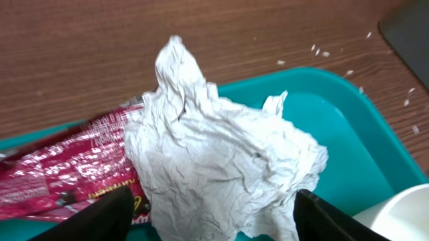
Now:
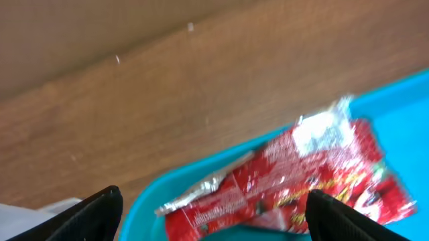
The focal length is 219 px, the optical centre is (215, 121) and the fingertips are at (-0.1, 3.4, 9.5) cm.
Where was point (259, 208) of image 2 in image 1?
[64, 199]
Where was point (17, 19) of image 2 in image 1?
out of view
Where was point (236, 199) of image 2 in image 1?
[30, 187]
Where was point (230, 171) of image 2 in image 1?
[27, 148]
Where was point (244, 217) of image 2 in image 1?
[33, 208]
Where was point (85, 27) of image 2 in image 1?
out of view
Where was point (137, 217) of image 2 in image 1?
out of view
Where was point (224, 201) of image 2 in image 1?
[7, 188]
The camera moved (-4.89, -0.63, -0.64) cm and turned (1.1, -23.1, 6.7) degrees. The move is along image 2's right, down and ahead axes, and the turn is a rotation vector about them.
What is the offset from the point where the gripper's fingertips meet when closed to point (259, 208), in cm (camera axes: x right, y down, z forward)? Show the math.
Match in image 1: (64, 199)
Lens distortion: small
With the camera's turn undone = (64, 199) rotated by (-1.1, 23.1, -6.7) degrees = (178, 201)
Shift in x = 178 − 259 = -81 px
Pixels from centre = 178 − 215 = -37 px
Depth = (focal length × move right − pixels from centre × move ahead) / shift = (219 × (-4.89) − (-37) × (-0.64)) / (-81) = (-1070.91 − 23.68) / (-81) = -1094.59 / (-81) = 13.5 cm
Right of the camera = (x − centre x) × depth / focal length = (259 − 215) × 13.5 / 219 = 2.7 cm
Down from the camera = (y − centre y) × depth / focal length = (208 − 121) × 13.5 / 219 = 5.4 cm
Offset = (right, down, depth) − fingertips = (2.7, 5.4, 13.5) − (-0.1, 3.4, 9.5) = (2.8, 2.0, 4.0) cm
Between the fingers? no
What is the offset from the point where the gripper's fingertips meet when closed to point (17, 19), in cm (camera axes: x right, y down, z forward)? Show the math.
Match in image 1: out of view, so can't triangulate
Depth ≈ 21.2 cm
Right of the camera ≈ -19.4 cm
Down from the camera ≈ -10.0 cm
Offset = (right, down, depth) − fingertips = (-19.4, -10.0, 21.2) − (-0.1, 3.4, 9.5) = (-19.3, -13.4, 11.7) cm
Between the fingers? no
